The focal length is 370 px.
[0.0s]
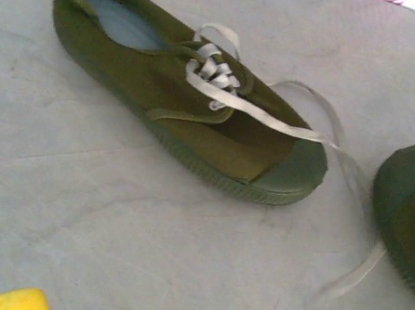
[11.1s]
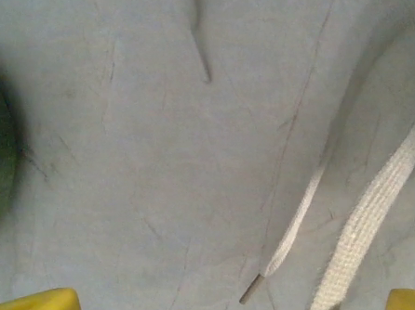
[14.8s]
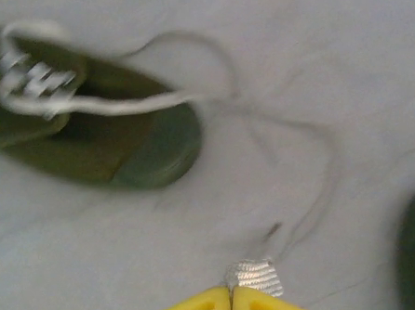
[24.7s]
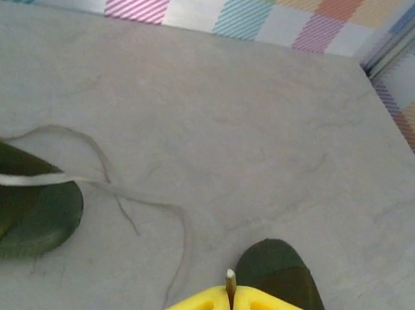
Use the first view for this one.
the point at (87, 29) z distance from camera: 28.9 cm
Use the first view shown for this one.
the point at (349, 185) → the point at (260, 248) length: 11.8 cm
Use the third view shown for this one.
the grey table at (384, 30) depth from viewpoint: 33.0 cm
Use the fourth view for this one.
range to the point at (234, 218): 43.2 cm
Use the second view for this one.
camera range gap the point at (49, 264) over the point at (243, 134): 6.4 cm
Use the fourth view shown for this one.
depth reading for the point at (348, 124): 64.4 cm
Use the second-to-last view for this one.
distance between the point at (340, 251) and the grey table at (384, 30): 20.8 cm
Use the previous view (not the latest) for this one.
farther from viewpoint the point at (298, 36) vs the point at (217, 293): the point at (298, 36)
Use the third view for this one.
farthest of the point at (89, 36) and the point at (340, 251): the point at (89, 36)
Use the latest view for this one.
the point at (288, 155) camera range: 53.3 cm
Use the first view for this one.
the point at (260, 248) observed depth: 29.0 cm
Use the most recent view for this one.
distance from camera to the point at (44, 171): 33.0 cm
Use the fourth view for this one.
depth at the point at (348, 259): 46.6 cm
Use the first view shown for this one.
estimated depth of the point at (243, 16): 40.8 cm
